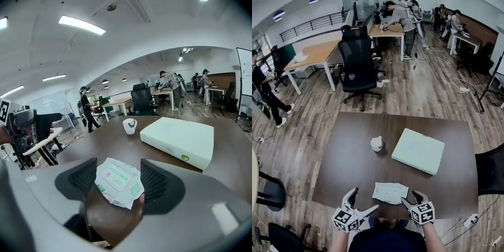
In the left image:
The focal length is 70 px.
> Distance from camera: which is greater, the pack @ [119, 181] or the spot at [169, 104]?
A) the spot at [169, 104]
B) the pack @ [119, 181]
A
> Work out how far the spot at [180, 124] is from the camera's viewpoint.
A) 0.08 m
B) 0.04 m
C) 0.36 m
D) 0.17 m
C
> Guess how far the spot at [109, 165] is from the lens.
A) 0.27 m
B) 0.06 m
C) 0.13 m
A
